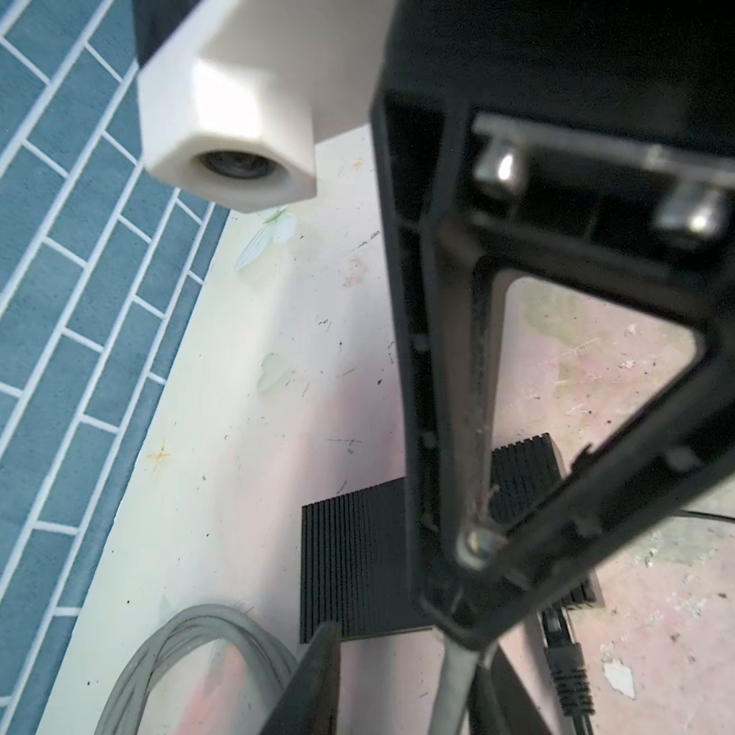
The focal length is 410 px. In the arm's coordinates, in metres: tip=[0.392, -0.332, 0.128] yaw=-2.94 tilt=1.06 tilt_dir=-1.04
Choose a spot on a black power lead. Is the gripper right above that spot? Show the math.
Black power lead: at (562, 652)
Going straight down, the gripper lands at: (524, 639)
Gap right in the picture ≈ 0.018 m
Gap up in the picture ≈ -0.005 m
Picture right, in the arm's axes = (cos(yaw), sin(yaw)) = (cos(-2.94), sin(-2.94)) = (-0.980, -0.200)
Picture up, in the arm's axes = (-sin(yaw), cos(yaw)) = (0.200, -0.980)
Move = gap right · picture right + gap up · picture up = 0.018 · (-0.980, -0.200) + (-0.005) · (0.200, -0.980) = (-0.019, 0.001) m
New position = tip + move = (0.392, -0.332) + (-0.019, 0.001) = (0.373, -0.331) m
Length of the move = √((-0.019)² + 0.001²) = 0.019 m
Lined up (within 0.02 m)? 0.019 < 0.02, so yes
